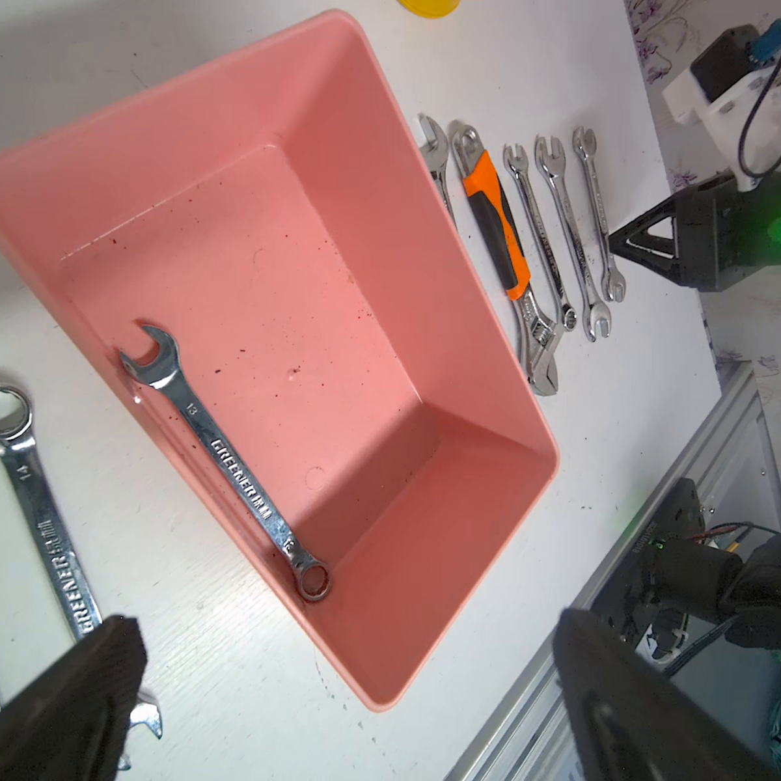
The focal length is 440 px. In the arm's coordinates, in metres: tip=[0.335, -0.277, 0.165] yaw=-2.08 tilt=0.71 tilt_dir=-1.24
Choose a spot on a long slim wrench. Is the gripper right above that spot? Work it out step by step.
Long slim wrench: pixel (161, 375)
Spot straight below the gripper: (250, 538)
Error right in the picture ≈ -0.022 m
Error up in the picture ≈ 0.059 m
Picture right, in the arm's axes = (cos(yaw), sin(yaw)) = (cos(-2.08), sin(-2.08)) = (-0.487, -0.873)
Picture up, in the arm's axes = (-sin(yaw), cos(yaw)) = (0.873, -0.487)
Move = error right × picture right + error up × picture up = -0.022 × (-0.487, -0.873) + 0.059 × (0.873, -0.487) = (0.062, -0.010) m
Target = tip + move = (0.335, -0.277) + (0.062, -0.010) = (0.397, -0.287) m
Length of the move = √(0.062² + (-0.010)²) = 0.063 m
Lined up (within 0.02 m)? 0.063 ≥ 0.02, so no
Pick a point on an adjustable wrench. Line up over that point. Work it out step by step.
Adjustable wrench: pixel (487, 199)
Spot straight below the gripper: (250, 538)
Error right in the picture ≈ 0.199 m
Error up in the picture ≈ 0.188 m
Picture right, in the arm's axes = (cos(yaw), sin(yaw)) = (cos(-2.08), sin(-2.08)) = (-0.487, -0.873)
Picture up, in the arm's axes = (-sin(yaw), cos(yaw)) = (0.873, -0.487)
Move = error right × picture right + error up × picture up = 0.199 × (-0.487, -0.873) + 0.188 × (0.873, -0.487) = (0.067, -0.265) m
Target = tip + move = (0.335, -0.277) + (0.067, -0.265) = (0.402, -0.542) m
Length of the move = √(0.067² + (-0.265)²) = 0.273 m
Lined up already (within 0.02 m)? 0.273 ≥ 0.02, so no
